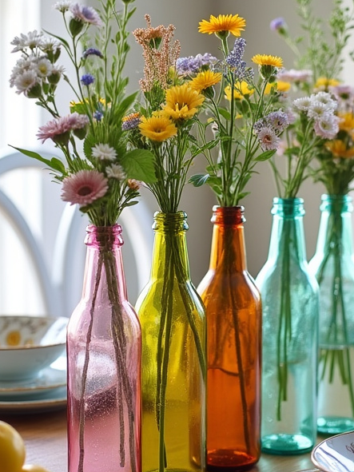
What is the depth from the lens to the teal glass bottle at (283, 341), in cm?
97.2
